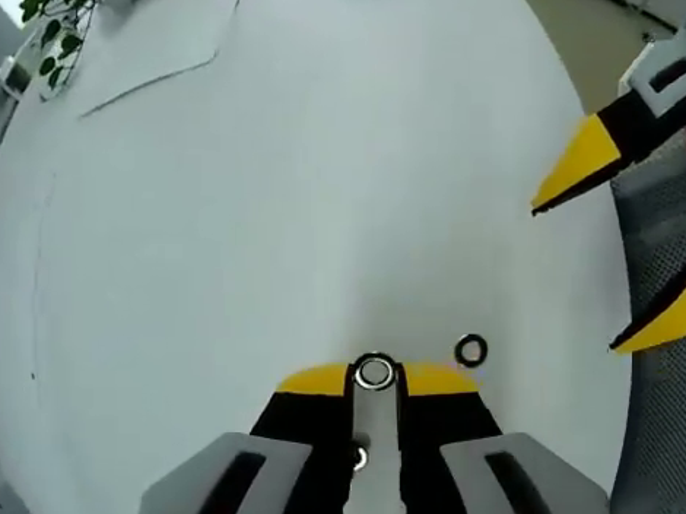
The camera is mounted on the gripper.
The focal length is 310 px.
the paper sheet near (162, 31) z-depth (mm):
272
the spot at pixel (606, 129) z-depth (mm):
77
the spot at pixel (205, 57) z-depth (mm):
237
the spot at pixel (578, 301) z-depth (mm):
150
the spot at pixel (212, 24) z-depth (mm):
251
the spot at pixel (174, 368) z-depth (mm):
184
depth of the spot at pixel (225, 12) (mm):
253
